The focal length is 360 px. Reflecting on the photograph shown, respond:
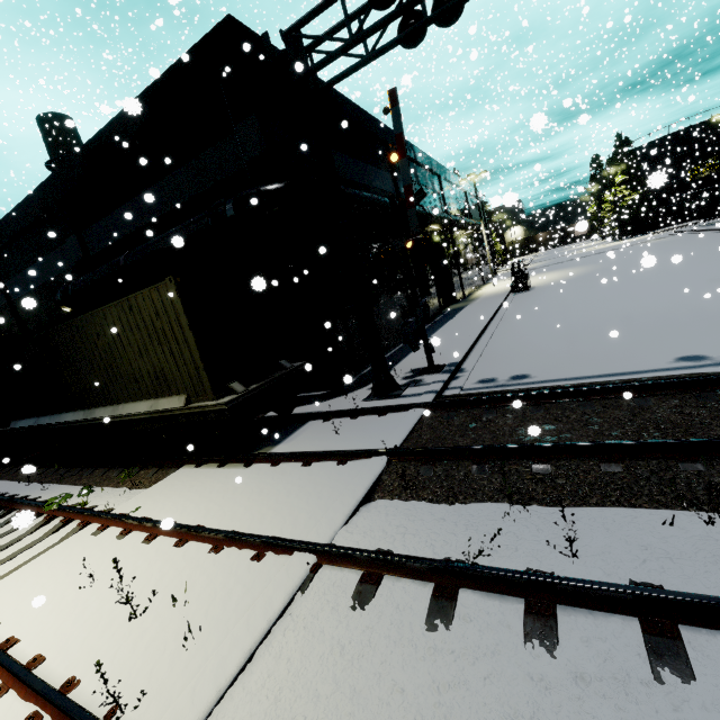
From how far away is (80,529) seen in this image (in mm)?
6746

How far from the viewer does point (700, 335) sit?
8609 mm

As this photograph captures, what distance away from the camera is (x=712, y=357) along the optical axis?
24.0ft

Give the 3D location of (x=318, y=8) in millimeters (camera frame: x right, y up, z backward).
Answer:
(-852, 7298, -7473)

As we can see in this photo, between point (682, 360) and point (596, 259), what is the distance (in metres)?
33.8

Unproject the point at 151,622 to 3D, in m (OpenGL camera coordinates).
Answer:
(-2.30, -2.90, -3.97)

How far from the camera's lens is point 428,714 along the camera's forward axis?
8.27 feet

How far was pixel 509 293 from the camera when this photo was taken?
25734mm

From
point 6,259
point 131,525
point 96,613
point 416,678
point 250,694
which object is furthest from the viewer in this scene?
point 6,259

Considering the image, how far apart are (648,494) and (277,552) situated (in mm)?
4440

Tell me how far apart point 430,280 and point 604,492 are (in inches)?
791

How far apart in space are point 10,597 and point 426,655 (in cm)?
607

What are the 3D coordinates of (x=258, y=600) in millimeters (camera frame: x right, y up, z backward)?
(-1079, -2545, -3814)

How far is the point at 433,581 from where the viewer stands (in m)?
3.52

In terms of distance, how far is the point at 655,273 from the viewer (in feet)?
60.8

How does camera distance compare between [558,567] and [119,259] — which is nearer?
[558,567]

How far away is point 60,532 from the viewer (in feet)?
22.9

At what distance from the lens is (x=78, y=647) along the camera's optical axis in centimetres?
389

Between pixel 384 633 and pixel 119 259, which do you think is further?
pixel 119 259

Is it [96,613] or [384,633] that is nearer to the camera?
[384,633]

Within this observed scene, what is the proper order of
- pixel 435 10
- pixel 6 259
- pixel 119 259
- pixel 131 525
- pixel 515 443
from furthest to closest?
pixel 6 259
pixel 119 259
pixel 435 10
pixel 131 525
pixel 515 443

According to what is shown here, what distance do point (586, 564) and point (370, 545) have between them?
2.21 metres

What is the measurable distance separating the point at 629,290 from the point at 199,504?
18651 mm
